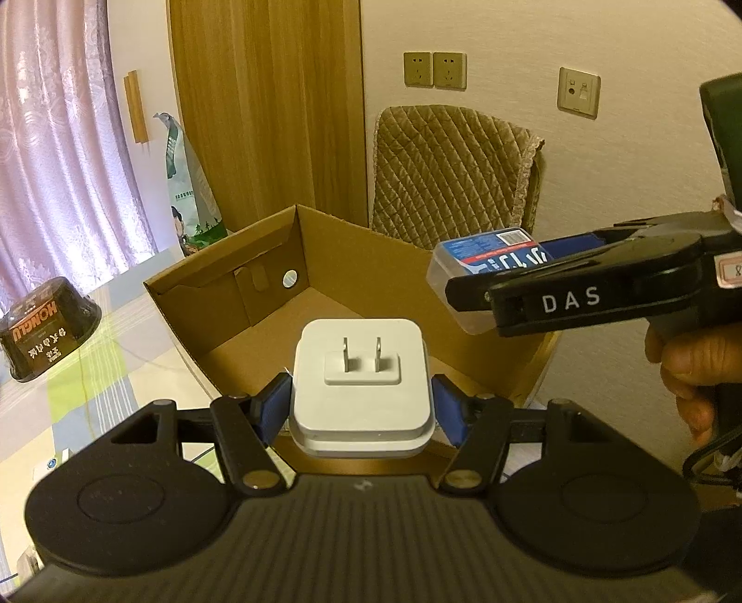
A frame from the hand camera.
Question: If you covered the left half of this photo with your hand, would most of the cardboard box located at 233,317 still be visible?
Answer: No.

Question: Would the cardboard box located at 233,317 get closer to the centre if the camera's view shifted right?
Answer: No.

